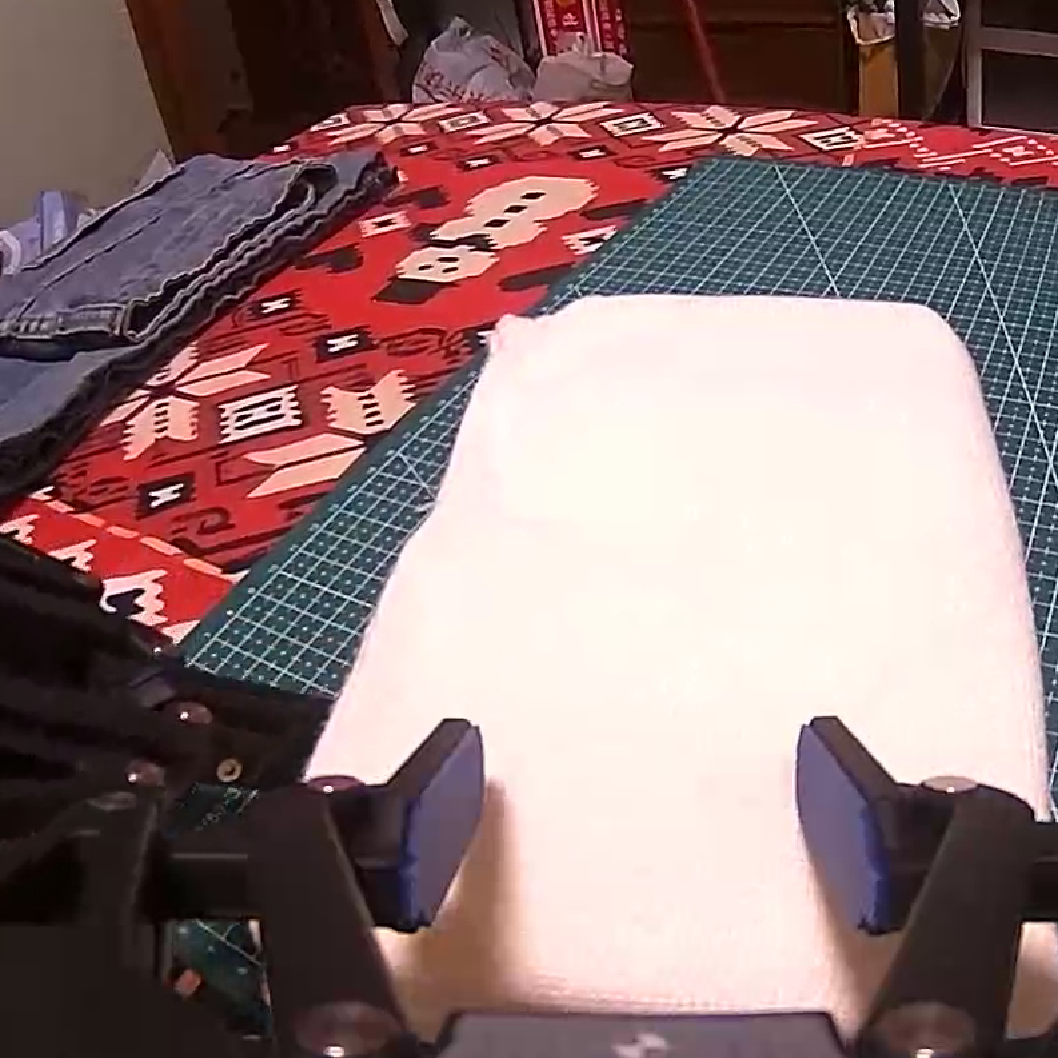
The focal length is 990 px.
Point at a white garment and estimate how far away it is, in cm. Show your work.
Location: (709, 522)
Edges: (354, 666), (1037, 659)
Size in the image = √((1037 - 354)² + (666 - 659)²) = 683 px
Physical size ≈ 12.6 cm
Depth = focal length × physical size / size in the image = 990 × 12.6 / 683 = 18.3 cm
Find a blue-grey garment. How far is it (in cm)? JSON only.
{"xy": [26, 366], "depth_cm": 40.4}
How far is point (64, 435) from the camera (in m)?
0.36
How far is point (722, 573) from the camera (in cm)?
18.6
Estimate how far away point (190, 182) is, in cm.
52.5
